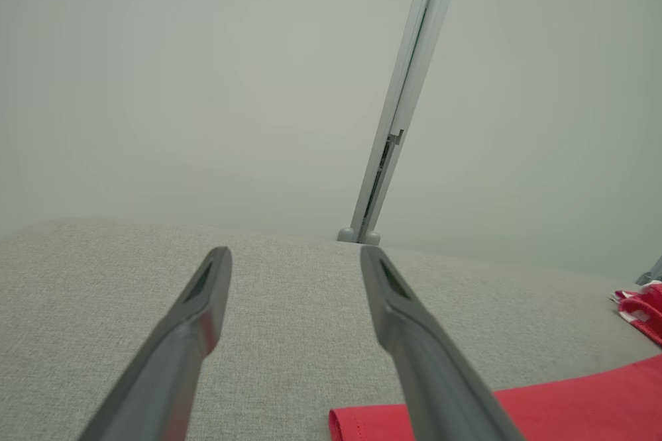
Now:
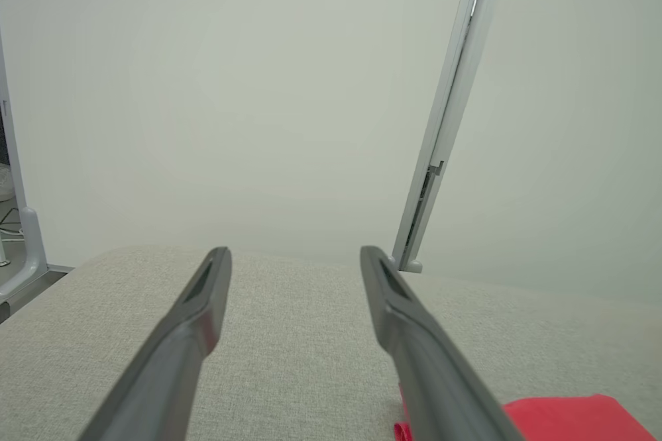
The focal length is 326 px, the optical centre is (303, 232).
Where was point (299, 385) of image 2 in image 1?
[238, 373]
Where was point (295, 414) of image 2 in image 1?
[231, 405]
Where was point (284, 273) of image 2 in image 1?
[231, 247]
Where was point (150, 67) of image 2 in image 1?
[78, 13]
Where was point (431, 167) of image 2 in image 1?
[390, 136]
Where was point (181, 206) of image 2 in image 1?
[124, 174]
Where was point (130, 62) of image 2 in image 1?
[54, 6]
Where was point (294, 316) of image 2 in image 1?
[238, 295]
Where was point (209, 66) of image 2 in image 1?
[147, 14]
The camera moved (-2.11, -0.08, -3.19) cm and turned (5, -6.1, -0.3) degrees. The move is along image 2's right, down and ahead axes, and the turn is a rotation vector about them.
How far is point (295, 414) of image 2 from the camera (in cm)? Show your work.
Match in image 1: (231, 405)
Lens distortion: small
Without the rotation = (231, 405) rotated by (-5, 6.1, 0.3) degrees = (263, 439)
Shift in x = 263 − 295 = -32 px
Pixels from centre = 263 − 303 = -40 px
Depth = (focal length × move right − pixels from centre × move ahead) ÷ shift = (326 × (-2.11) − (-40) × (-3.19)) ÷ (-32) = (-687.86 − 127.6) ÷ (-32) = -815.46 ÷ (-32) = 25.5 cm
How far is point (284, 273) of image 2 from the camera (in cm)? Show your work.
Match in image 1: (231, 247)
Lens distortion: small
Without the rotation = (231, 247) rotated by (-5, 6.1, 0.3) degrees = (266, 275)
Shift in x = 266 − 284 = -18 px
Pixels from centre = 266 − 303 = -37 px
Depth = (focal length × move right − pixels from centre × move ahead) ÷ shift = (326 × (-2.11) − (-37) × (-3.19)) ÷ (-18) = (-687.86 − 118.03) ÷ (-18) = -805.89 ÷ (-18) = 44.8 cm
